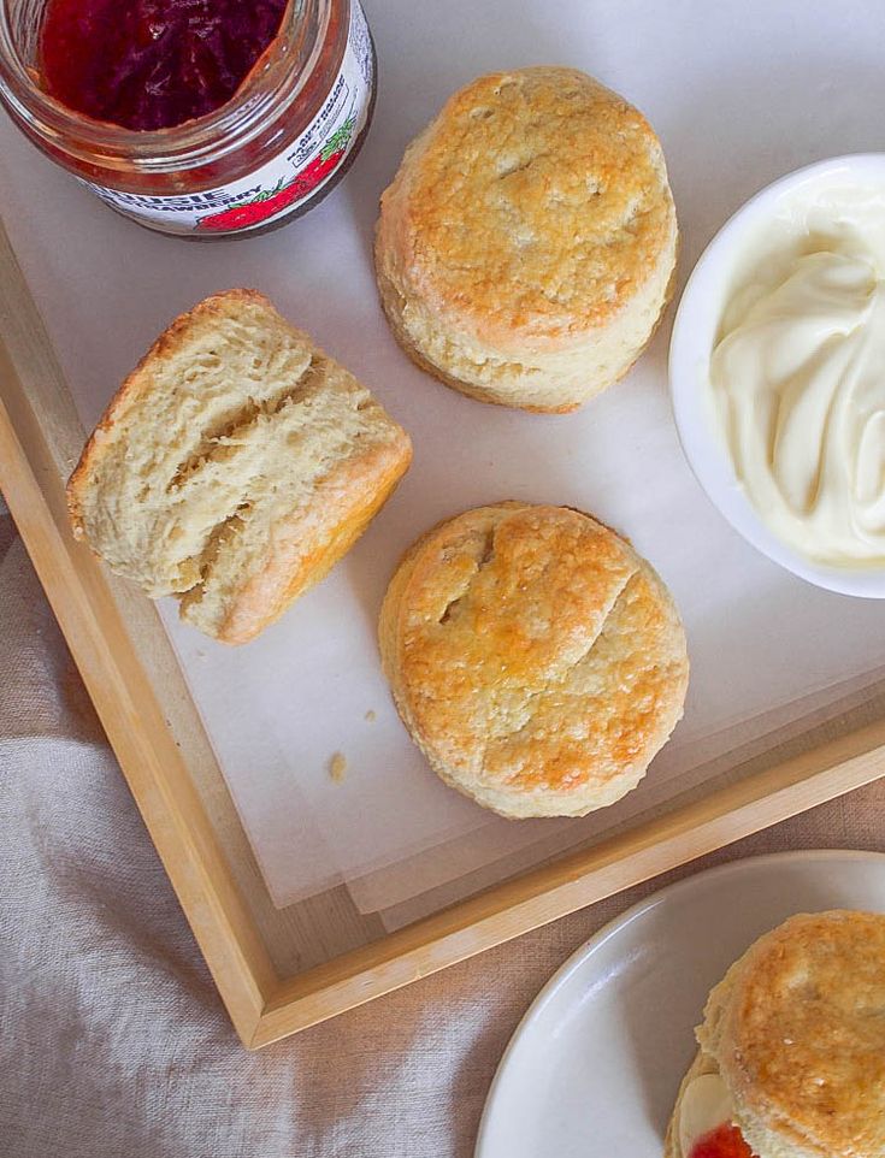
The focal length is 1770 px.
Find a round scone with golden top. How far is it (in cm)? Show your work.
Location: (527, 241)
Edge pixels: (499, 402), (559, 70)
Apparent size = √((559 - 499)² + (402 - 70)²) = 337 px
Physical size ≈ 6.5 cm
Depth = focal length · physical size / apparent size = 1770 · 6.5 / 337 = 34.1 cm
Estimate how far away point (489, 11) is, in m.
0.377
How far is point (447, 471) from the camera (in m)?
0.378
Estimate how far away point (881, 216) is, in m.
0.352
